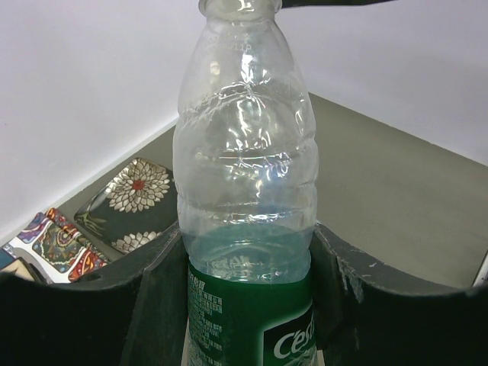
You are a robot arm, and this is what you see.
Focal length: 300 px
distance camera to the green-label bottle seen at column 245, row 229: 9.3 centimeters
